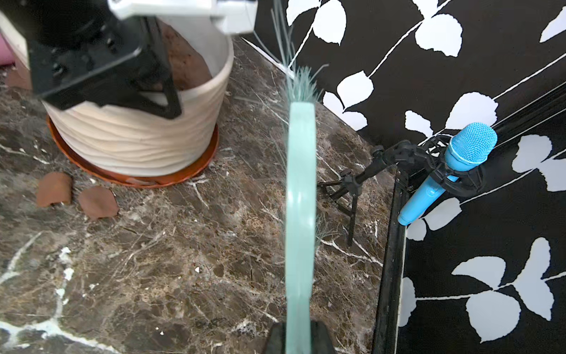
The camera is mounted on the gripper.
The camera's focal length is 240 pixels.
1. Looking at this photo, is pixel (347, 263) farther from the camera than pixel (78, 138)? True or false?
true
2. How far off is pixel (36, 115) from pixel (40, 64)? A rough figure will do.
11 inches
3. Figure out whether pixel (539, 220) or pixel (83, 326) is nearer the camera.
pixel (83, 326)
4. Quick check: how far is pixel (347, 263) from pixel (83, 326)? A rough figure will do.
15 inches
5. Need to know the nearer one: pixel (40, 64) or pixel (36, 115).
pixel (40, 64)
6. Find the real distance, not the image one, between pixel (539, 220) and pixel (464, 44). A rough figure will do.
13 inches
